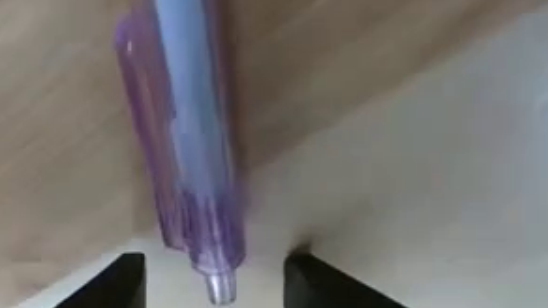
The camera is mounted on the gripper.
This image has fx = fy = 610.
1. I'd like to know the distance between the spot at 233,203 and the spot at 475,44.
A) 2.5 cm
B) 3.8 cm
B
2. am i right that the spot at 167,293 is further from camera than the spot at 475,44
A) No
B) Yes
B
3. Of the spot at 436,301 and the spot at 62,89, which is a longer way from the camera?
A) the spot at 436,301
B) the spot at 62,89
A
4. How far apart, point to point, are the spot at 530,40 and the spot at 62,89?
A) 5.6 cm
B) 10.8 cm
A
